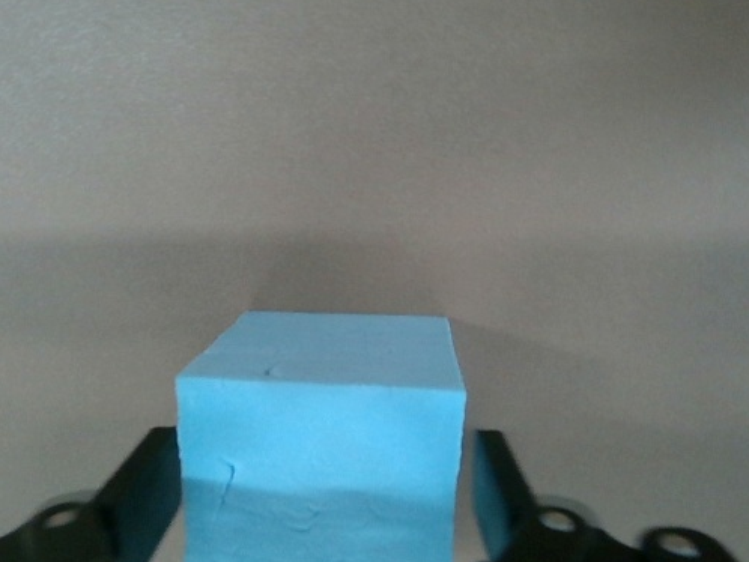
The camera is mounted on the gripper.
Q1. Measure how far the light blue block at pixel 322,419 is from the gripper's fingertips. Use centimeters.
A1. 5.3

